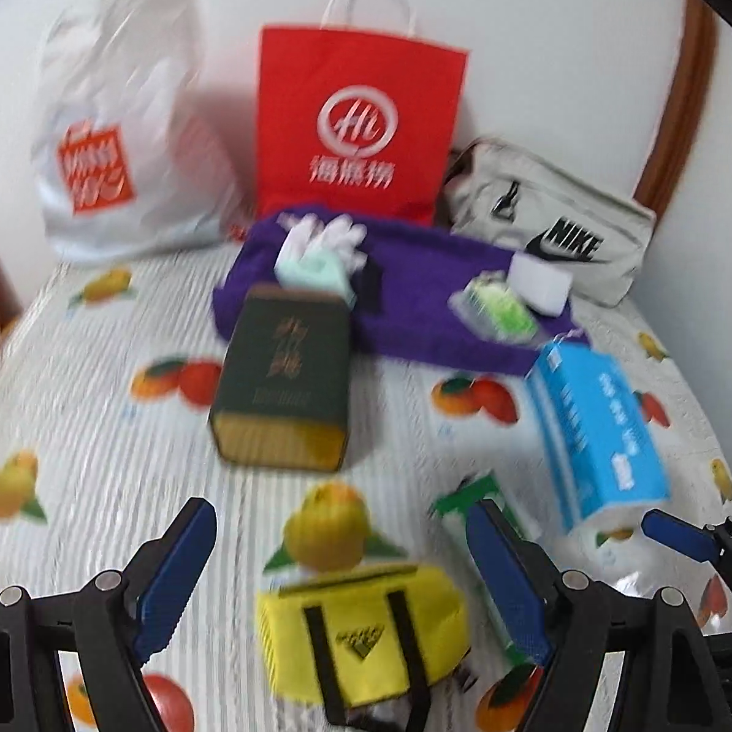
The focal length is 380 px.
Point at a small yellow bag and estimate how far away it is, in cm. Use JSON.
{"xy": [367, 632], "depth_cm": 17.3}
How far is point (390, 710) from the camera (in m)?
0.159
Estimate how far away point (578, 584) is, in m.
0.066
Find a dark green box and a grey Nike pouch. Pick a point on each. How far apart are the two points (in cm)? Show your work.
Dark green box: at (283, 378), depth ≈ 21.7 cm
Grey Nike pouch: at (549, 228), depth ≈ 41.1 cm
Offset across the image ≈ 38.3 cm
Depth offset = 41.1 − 21.7 = 19.4 cm
Straight-line distance = √(offset across the image² + depth offset²) = √(38.3² + 19.4²) = 42.9 cm
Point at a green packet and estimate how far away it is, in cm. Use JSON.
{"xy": [460, 501], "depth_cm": 23.5}
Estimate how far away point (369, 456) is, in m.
0.265
